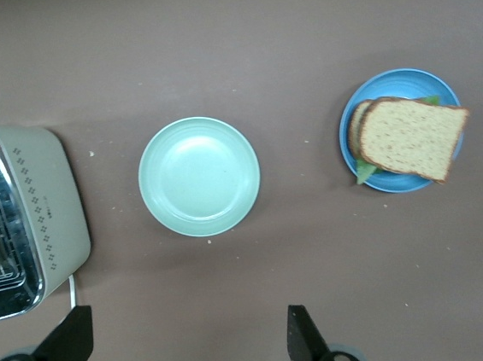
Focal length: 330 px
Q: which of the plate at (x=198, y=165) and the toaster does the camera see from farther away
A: The plate
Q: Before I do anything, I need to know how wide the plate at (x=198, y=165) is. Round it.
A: 8 inches
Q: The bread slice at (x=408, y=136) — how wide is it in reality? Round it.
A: 6 inches
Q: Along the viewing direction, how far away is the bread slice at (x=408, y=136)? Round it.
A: 20 inches
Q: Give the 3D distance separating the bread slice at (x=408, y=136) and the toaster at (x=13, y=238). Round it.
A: 22 inches
